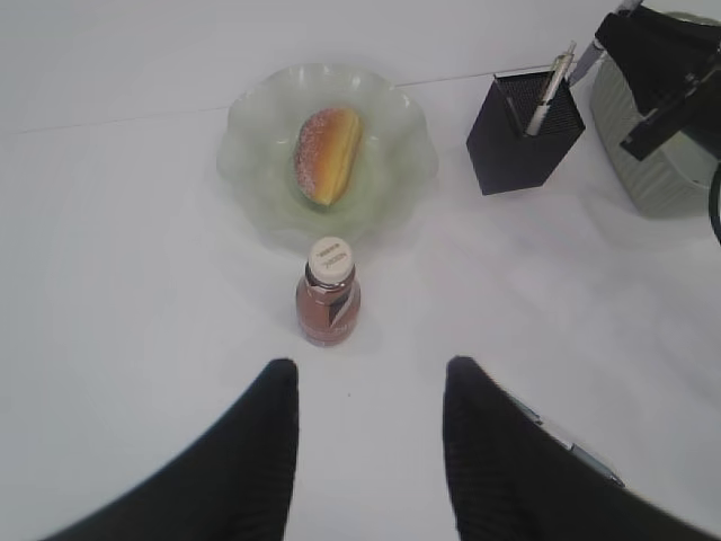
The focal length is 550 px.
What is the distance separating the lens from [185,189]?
58.8cm

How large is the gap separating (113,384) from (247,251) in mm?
172

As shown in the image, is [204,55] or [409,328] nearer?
[409,328]

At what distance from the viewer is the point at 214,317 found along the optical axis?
536mm

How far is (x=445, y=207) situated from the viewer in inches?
23.70

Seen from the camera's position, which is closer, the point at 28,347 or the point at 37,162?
the point at 28,347

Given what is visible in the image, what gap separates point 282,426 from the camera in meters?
0.100

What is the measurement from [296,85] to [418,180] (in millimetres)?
170

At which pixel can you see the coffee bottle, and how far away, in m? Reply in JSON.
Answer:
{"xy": [329, 295], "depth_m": 0.419}

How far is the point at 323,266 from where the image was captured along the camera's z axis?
389 mm

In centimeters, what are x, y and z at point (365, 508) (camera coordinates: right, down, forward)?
(0.3, 22.0, 47.9)

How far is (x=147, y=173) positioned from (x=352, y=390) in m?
0.315

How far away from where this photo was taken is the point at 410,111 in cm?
59.3

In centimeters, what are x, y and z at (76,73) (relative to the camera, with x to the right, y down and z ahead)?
(-32.5, -20.3, 63.6)

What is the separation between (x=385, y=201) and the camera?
1.914 feet

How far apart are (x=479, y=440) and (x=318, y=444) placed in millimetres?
433

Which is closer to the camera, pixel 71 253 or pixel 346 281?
pixel 346 281

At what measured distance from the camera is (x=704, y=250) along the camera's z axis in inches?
23.76
